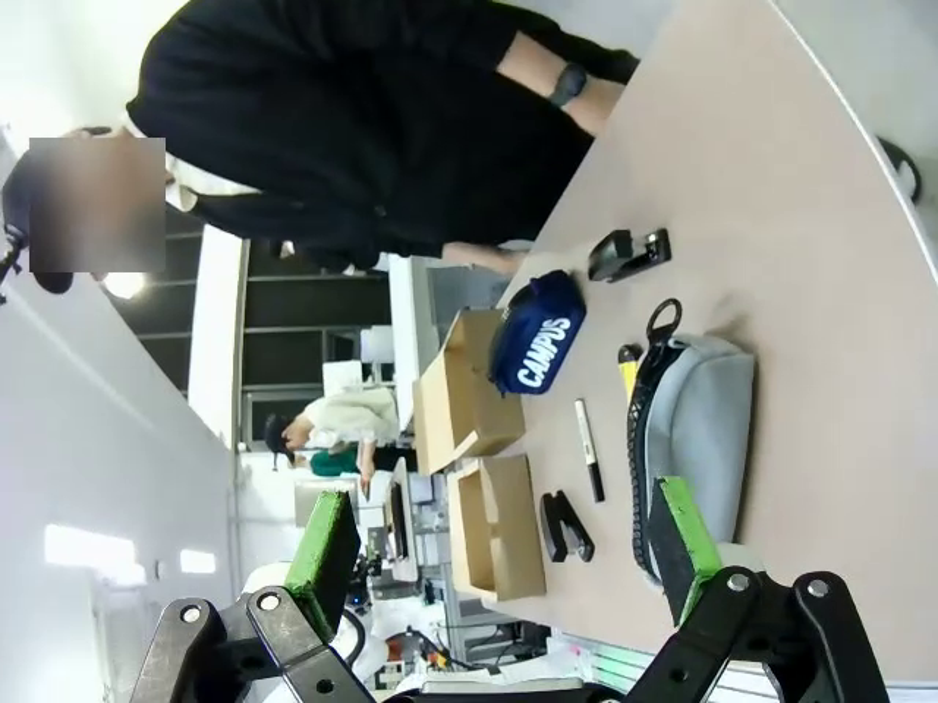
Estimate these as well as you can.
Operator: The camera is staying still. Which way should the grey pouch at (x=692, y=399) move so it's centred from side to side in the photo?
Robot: left
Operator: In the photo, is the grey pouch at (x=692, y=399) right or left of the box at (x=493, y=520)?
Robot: right
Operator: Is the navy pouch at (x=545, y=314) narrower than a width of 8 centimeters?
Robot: no
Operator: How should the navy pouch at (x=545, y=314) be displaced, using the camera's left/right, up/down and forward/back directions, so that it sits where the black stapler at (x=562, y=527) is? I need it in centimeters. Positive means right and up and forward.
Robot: [2.9, -28.6, 2.6]
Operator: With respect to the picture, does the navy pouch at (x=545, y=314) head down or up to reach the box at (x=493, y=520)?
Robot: down
